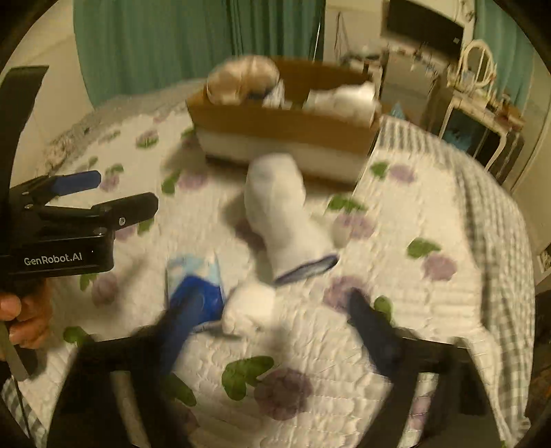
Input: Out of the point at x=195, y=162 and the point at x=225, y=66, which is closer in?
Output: The point at x=225, y=66.
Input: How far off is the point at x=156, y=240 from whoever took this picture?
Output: 22.1 centimetres.
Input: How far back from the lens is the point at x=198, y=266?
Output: 18.2 centimetres.
